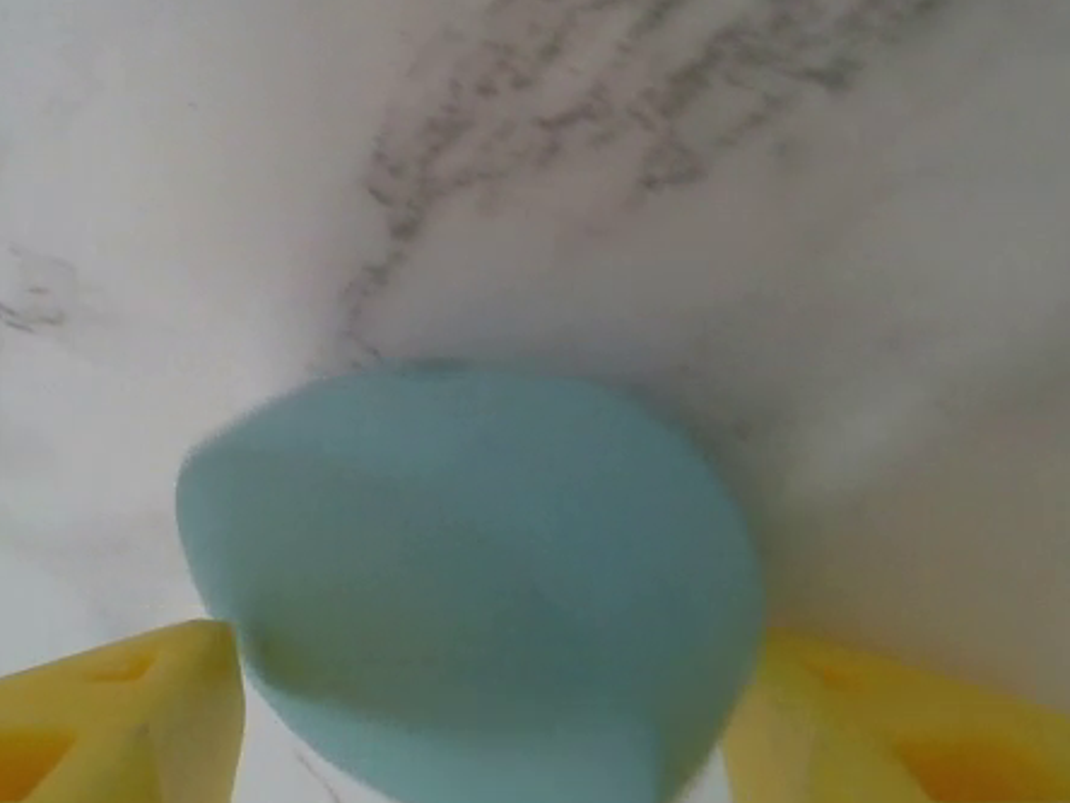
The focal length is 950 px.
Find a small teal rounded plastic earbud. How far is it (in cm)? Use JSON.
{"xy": [485, 577], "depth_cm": 7.5}
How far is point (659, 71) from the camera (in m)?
0.080
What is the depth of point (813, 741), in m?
0.070
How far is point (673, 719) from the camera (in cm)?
7.2
